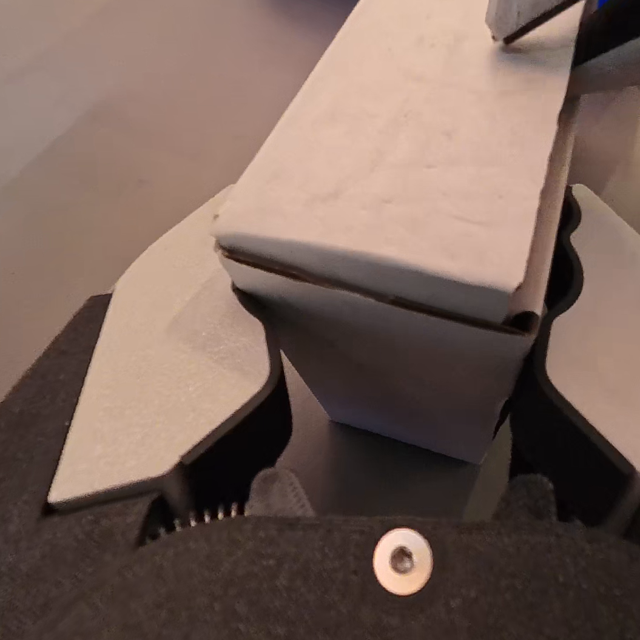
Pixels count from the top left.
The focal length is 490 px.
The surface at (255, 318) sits 8.8 cm from the camera.
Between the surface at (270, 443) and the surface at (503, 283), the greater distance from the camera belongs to the surface at (270, 443).
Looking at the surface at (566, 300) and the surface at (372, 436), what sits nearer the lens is the surface at (566, 300).
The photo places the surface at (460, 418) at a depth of 11.4 cm.
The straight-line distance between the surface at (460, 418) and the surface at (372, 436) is 5.8 cm.
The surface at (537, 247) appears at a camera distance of 6.9 cm.
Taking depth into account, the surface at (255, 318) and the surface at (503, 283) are 4.4 cm apart.
